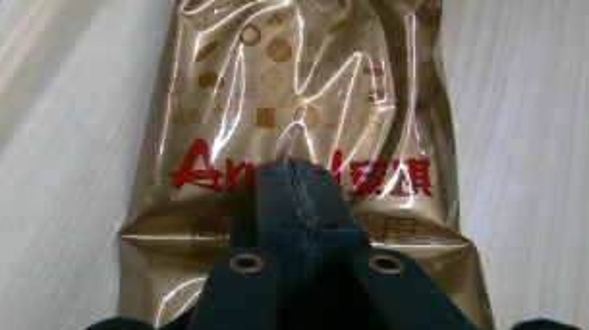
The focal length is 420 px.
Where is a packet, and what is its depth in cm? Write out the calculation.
Pixel: (302, 70)
Endpoints: (145, 136), (452, 136)
Apparent size = 452 - 145 = 307 px
Physical size ≈ 6.9 cm
Depth = focal length * physical size / apparent size = 420 * 6.9 / 307 = 9.4 cm
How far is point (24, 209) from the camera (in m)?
0.115
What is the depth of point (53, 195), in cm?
11.7
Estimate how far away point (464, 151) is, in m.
0.133
